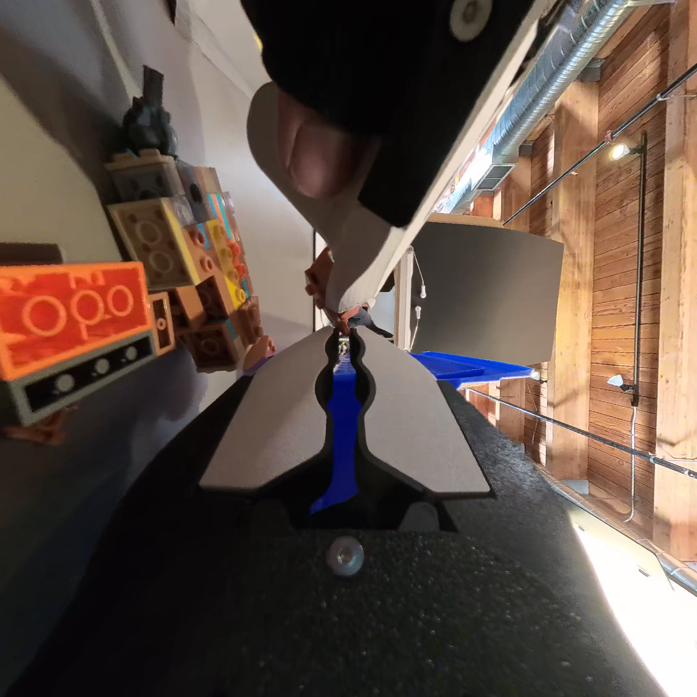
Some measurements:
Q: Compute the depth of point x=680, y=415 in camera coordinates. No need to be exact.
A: Point x=680, y=415 sits about 203 centimetres away.
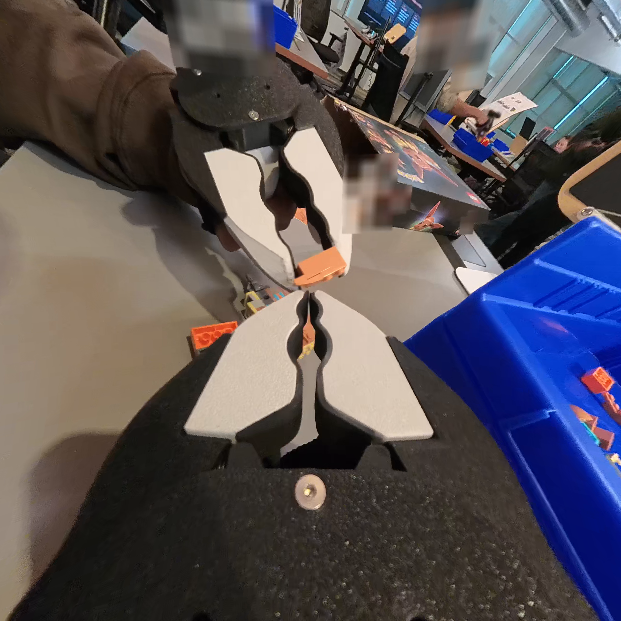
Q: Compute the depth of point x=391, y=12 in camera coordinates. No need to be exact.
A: Point x=391, y=12 sits about 435 centimetres away.
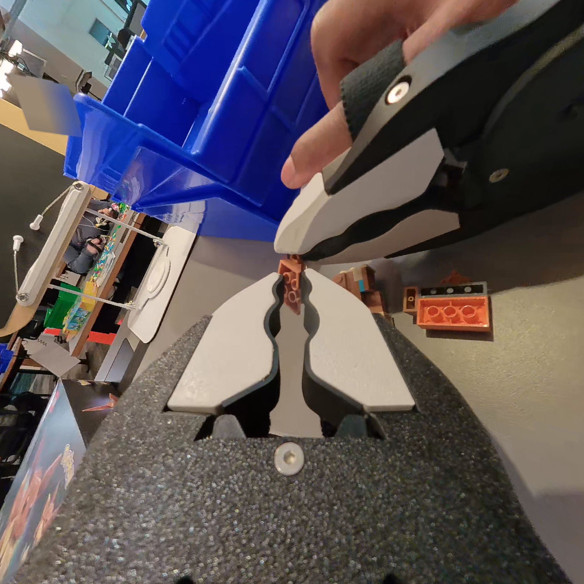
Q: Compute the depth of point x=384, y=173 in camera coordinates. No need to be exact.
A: Point x=384, y=173 sits about 9 centimetres away.
